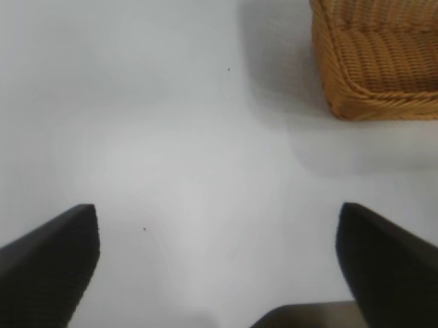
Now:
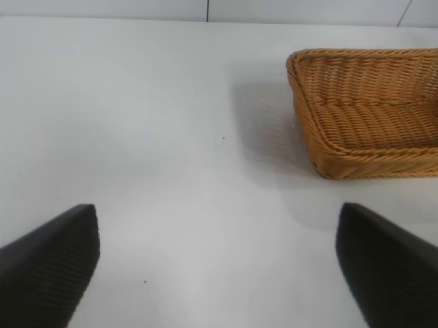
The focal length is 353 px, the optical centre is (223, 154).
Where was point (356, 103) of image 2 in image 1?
[382, 28]
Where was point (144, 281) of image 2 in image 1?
[143, 228]
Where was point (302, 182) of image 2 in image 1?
[313, 123]
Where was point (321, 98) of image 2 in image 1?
[344, 22]
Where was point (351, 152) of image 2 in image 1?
[376, 96]
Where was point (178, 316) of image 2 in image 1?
[178, 263]
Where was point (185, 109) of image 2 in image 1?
[185, 32]
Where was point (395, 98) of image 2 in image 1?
[428, 24]
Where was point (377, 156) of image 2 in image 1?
[404, 100]
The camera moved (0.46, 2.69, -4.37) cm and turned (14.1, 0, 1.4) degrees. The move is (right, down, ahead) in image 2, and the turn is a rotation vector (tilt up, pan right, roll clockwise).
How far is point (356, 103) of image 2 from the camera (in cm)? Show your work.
Match in image 1: (382, 28)
Lens distortion: small
Corrected for the turn = (382, 28) rotated by (-14.1, 0, -1.4) degrees = (371, 116)
Shift in x = 371 - 356 = 15 px
Pixels from centre = 371 - 223 = 148 px
Depth = (focal length * move right - pixels from centre * move ahead) / shift = (353 * 0.46 - 148 * (-4.37)) / 15 = (162.38 - (-646.76)) / 15 = 809.14 / 15 = 53.9 cm
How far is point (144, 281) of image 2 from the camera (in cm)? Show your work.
Match in image 1: (143, 228)
Lens distortion: small
Corrected for the turn = (143, 228) rotated by (-14.1, 0, -1.4) degrees = (139, 328)
Shift in y = 328 - 281 = 47 px
Pixels from centre = 328 - 154 = 174 px
Depth = (focal length * move down - pixels from centre * move ahead) / shift = (353 * 2.69 - 174 * (-4.37)) / 47 = (949.57 - (-760.38)) / 47 = 1709.95 / 47 = 36.4 cm
